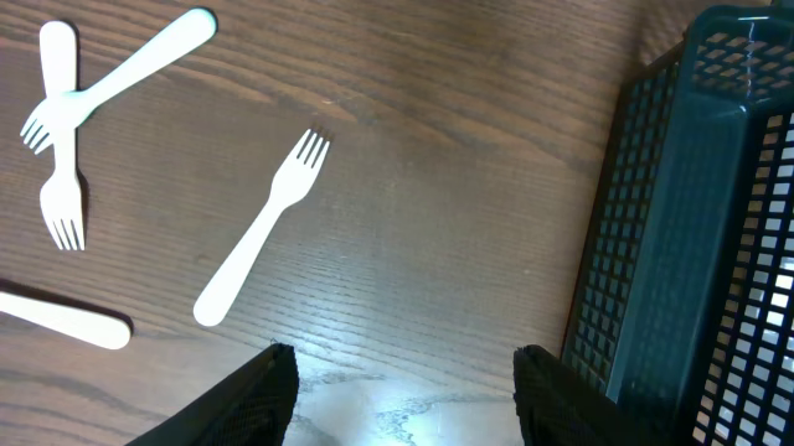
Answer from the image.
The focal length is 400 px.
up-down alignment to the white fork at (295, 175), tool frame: 24 millimetres down
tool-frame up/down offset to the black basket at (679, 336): 142 millimetres down
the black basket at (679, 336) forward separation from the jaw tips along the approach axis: 168 millimetres
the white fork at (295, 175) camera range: 291 millimetres
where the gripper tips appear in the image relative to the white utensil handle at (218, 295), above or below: below
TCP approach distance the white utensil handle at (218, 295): 170 millimetres
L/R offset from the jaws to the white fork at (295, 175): 75 millimetres left
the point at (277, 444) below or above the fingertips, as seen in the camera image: below
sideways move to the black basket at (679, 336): 216 millimetres right
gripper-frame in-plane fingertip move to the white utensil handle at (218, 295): 132 millimetres left, 105 millimetres down
